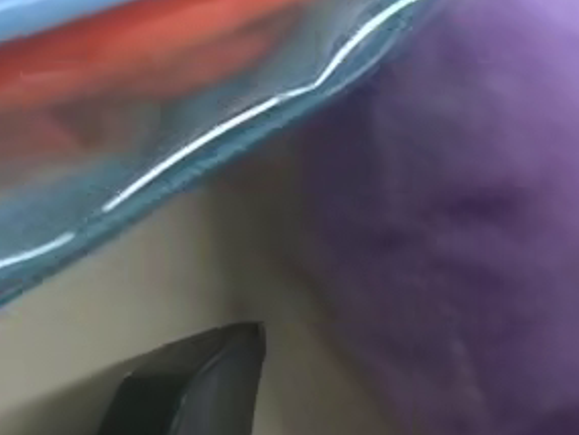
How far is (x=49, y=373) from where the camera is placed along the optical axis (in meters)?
0.089

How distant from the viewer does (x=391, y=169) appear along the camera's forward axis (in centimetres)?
9.2

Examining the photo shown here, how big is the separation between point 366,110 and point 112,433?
4.4 centimetres

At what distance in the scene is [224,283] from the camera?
0.351 ft

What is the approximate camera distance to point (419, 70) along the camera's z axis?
8.9 centimetres

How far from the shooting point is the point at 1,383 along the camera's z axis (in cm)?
8.5

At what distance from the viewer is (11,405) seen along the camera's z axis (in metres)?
0.086

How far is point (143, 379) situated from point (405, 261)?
1.30 inches

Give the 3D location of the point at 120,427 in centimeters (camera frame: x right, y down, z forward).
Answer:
(-1.5, 1.8, 7.2)

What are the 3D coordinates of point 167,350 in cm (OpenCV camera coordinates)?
(-1.3, 1.5, 8.9)

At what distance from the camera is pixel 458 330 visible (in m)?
0.093

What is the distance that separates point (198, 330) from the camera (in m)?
0.103

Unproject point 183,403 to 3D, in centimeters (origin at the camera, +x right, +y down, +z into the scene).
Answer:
(-0.9, 1.7, 7.4)

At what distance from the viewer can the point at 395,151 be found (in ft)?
0.298
